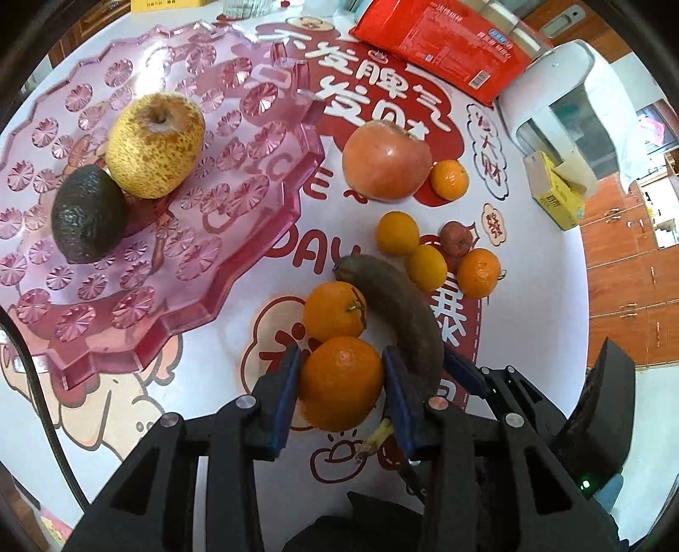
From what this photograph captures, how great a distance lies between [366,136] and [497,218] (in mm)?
212

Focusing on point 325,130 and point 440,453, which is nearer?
point 440,453

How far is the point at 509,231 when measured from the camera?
281mm

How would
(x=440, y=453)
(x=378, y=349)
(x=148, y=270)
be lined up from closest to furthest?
(x=440, y=453) → (x=148, y=270) → (x=378, y=349)

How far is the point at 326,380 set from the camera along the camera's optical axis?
100 millimetres

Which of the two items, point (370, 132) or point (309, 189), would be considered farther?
point (309, 189)

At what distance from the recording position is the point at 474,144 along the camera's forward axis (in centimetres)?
29.5

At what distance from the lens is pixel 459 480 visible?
0.045m

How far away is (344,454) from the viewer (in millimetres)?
165

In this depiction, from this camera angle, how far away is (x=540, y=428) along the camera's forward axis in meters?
0.118

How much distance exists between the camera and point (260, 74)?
0.135 meters

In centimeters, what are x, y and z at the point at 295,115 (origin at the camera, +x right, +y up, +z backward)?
(-2.5, 10.1, -12.7)

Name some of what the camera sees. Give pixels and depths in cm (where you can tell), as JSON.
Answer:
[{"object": "pear", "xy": [155, 144], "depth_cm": 9.8}, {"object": "pink tray", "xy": [255, 237], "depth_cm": 10.3}, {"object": "avocado", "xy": [89, 212]}, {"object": "tangerine", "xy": [342, 382], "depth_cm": 10.0}, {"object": "big apple", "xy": [386, 159], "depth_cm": 16.6}, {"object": "table", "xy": [204, 382], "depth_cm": 14.3}]

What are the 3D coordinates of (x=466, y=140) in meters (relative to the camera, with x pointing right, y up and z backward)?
(0.179, 0.206, -0.289)

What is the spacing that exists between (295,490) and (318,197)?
0.223 m

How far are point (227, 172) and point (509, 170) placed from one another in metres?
0.403

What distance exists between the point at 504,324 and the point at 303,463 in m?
0.245

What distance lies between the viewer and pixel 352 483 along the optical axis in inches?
6.38
